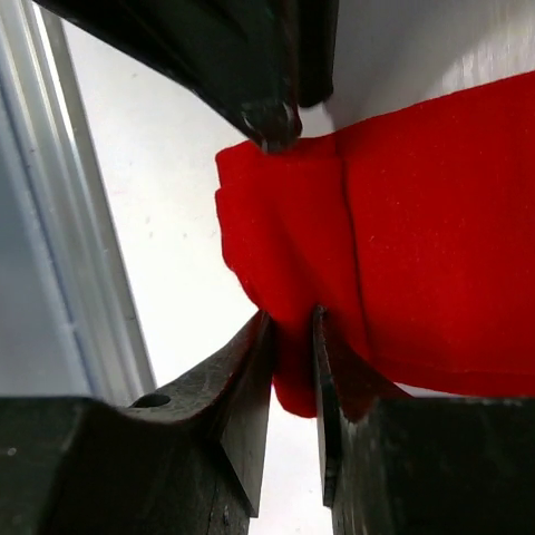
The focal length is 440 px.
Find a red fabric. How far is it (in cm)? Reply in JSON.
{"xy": [472, 229], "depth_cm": 12.1}
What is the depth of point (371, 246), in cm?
13.9
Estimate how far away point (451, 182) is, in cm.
12.2
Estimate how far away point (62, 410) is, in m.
0.035
